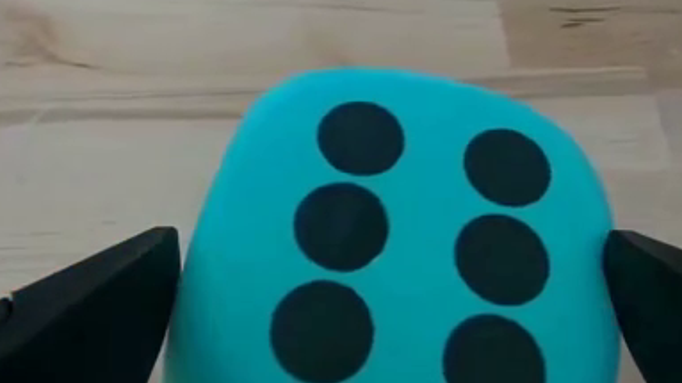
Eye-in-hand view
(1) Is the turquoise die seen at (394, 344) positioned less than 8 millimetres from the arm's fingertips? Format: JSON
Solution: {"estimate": false}
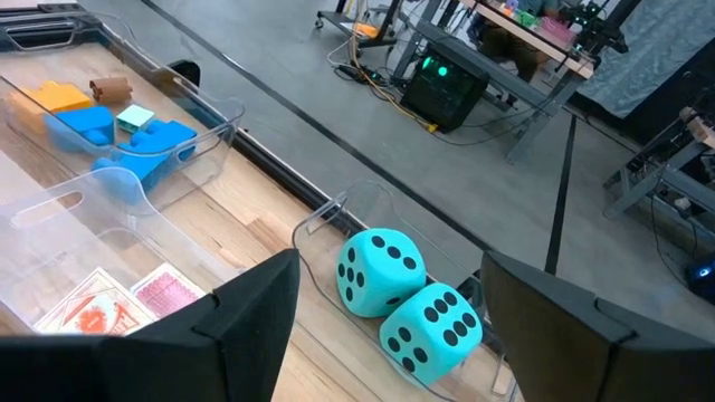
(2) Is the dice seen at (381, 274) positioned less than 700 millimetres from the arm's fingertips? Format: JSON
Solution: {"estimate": true}
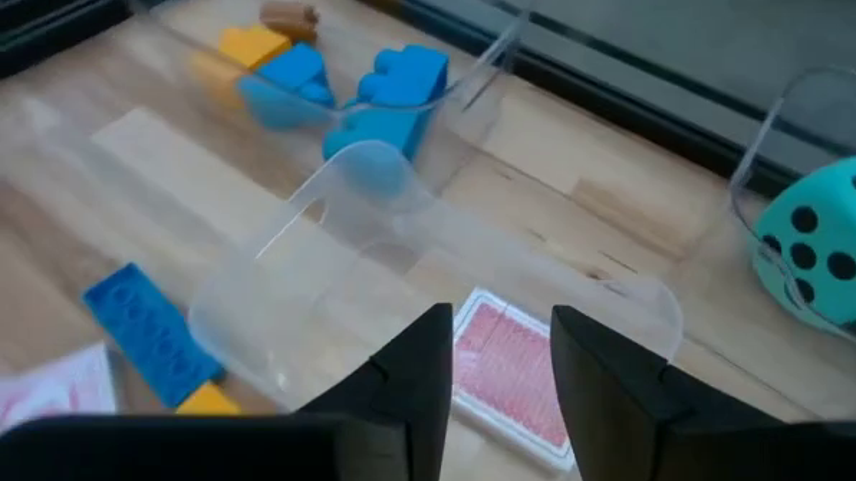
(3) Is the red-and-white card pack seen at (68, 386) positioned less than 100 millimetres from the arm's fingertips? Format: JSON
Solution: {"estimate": false}
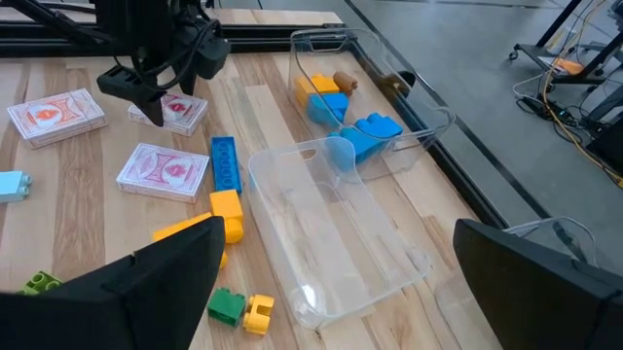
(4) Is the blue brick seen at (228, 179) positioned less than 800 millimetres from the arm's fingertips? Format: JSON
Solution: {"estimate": true}
